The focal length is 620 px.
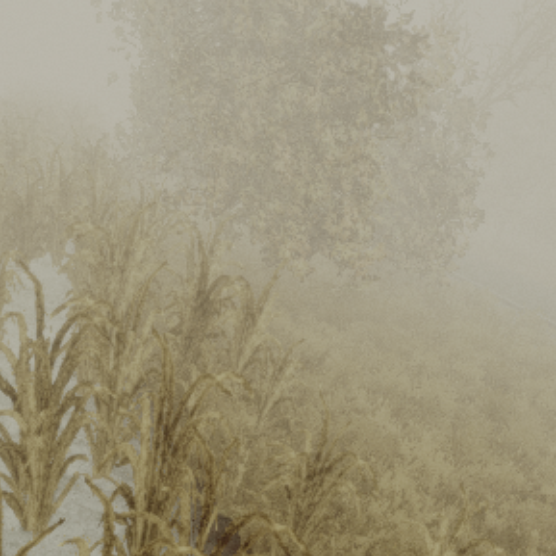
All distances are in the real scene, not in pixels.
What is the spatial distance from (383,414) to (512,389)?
14.7ft

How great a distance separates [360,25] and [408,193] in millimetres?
6776

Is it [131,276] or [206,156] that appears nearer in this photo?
[131,276]

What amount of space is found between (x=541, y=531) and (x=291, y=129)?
885cm

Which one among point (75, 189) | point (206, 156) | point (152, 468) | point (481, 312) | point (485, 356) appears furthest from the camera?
point (481, 312)

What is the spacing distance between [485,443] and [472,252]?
28.9m

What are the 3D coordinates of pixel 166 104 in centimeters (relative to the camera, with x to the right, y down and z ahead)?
(-311, -449, 1769)

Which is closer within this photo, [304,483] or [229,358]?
[304,483]

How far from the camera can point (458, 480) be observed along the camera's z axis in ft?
21.6

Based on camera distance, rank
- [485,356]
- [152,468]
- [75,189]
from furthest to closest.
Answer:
[485,356] > [75,189] > [152,468]

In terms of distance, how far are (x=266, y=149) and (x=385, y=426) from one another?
20.3 ft

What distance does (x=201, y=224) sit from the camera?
17584mm

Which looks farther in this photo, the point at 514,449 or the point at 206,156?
the point at 206,156

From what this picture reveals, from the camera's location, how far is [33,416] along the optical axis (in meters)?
3.83

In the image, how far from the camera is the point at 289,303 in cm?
1115

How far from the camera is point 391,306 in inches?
519

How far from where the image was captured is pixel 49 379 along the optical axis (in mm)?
3812

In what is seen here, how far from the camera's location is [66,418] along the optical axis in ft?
19.6

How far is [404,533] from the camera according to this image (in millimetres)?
4611

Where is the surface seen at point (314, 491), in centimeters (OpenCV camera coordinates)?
(26, 151, 421)

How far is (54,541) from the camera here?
13.8 feet

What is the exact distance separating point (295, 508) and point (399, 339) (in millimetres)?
7969
